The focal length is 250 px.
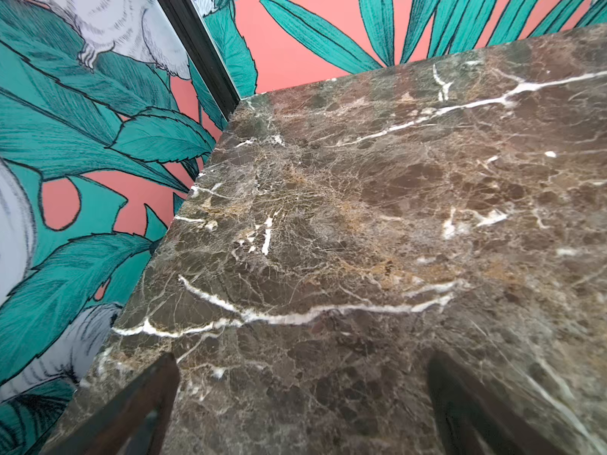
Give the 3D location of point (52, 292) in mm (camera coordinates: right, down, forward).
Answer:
(-238, 57, 241)

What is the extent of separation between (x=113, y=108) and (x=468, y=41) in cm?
44.1

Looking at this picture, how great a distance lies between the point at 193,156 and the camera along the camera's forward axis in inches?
15.79

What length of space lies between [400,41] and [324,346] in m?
0.368

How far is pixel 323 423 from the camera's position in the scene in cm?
15.1

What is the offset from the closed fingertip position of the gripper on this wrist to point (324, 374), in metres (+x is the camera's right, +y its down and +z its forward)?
(0.015, 0.038, 0.068)

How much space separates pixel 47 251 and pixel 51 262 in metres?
0.011

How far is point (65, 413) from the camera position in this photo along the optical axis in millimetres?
203

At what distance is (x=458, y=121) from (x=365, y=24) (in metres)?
0.192

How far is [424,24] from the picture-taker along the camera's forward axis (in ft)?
1.042

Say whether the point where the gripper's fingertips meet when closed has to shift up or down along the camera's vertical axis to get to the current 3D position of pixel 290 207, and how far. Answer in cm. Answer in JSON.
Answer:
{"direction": "up", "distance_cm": 6.6}

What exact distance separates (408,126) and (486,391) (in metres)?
0.240

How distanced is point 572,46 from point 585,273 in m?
0.237

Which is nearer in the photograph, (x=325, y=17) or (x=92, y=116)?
(x=92, y=116)

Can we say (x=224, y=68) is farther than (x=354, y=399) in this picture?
Yes

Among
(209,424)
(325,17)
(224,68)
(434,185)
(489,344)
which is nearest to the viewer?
(489,344)

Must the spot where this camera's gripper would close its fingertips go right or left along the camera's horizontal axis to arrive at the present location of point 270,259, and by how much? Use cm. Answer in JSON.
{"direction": "left", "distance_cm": 2.7}

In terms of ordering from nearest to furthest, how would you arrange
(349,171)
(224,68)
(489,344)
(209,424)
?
(489,344), (209,424), (349,171), (224,68)

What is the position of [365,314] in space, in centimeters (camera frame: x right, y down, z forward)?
(4.2, 5.5, 17.6)

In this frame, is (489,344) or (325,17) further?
(325,17)

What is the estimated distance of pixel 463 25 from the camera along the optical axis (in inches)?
12.18

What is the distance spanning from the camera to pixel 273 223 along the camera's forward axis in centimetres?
24.6

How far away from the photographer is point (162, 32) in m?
0.350

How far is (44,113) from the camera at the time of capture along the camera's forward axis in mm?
231

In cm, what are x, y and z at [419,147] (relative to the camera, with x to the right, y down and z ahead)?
(10.9, -7.1, 24.1)

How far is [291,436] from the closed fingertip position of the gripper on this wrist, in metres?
0.086

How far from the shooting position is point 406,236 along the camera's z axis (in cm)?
19.7
